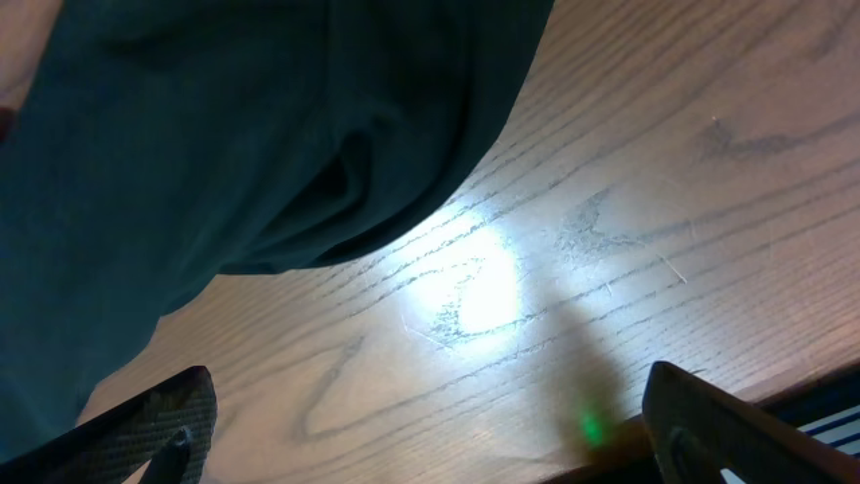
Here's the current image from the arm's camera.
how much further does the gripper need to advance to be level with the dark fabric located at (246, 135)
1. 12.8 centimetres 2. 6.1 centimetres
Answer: 1.
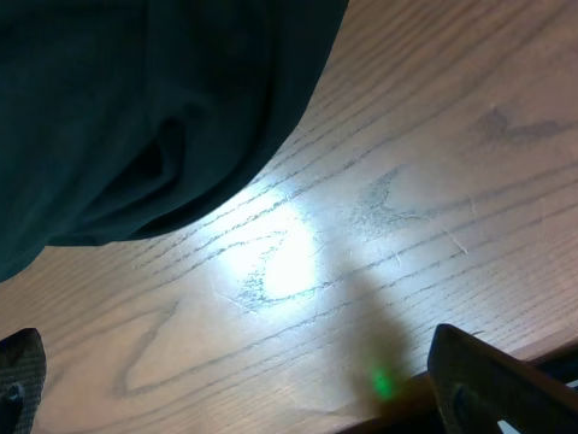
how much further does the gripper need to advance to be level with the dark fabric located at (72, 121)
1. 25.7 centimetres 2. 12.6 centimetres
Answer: 2.
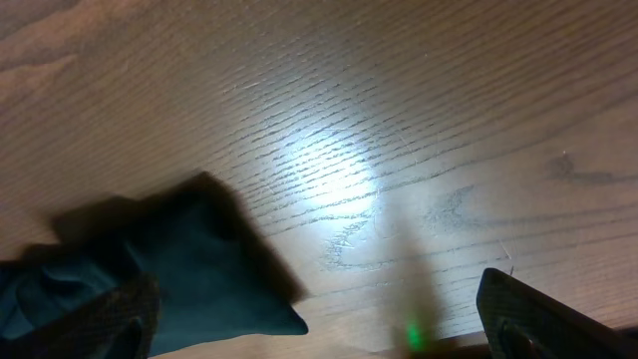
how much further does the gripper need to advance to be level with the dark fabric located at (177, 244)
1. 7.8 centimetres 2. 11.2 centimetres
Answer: 2.
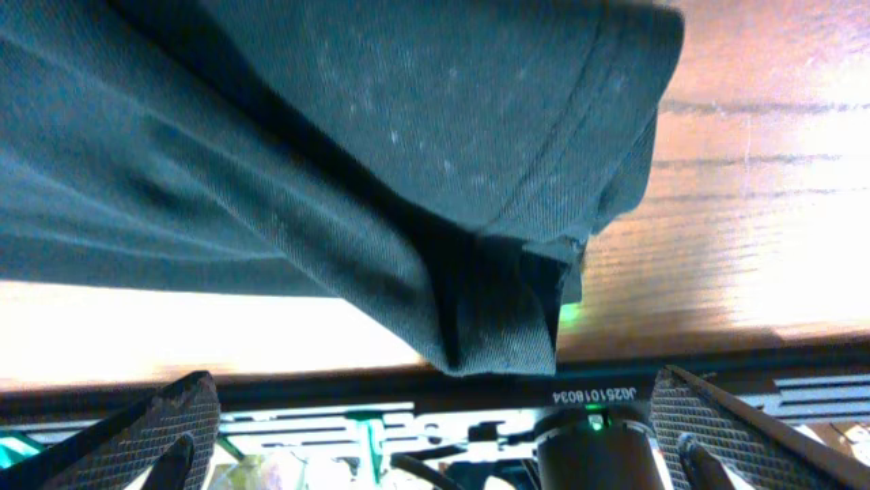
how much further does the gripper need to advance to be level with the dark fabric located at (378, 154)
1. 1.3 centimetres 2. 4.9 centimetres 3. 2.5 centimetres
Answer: 2.
